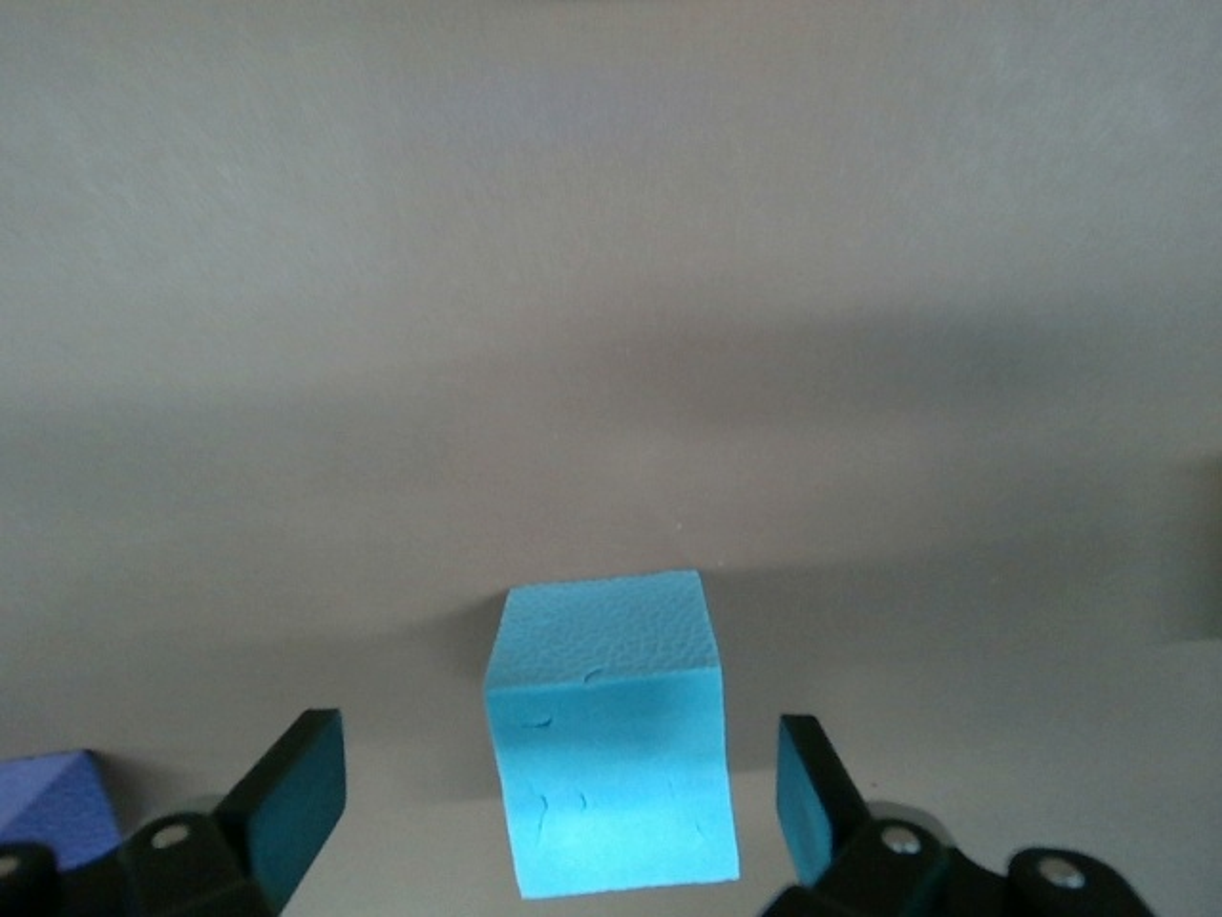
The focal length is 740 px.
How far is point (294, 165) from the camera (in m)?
0.198
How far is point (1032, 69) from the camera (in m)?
0.194
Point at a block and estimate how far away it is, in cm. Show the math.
Pixel: (604, 702)
Opposite edges: (495, 745), (723, 724)
Span in pixels = √((723 - 495)² + (745 - 724)²) = 229 px
Physical span ≈ 5.6 cm
Depth = focal length × physical span / span in pixels = 740 × 5.6 / 229 = 18.1 cm
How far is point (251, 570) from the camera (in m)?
0.228
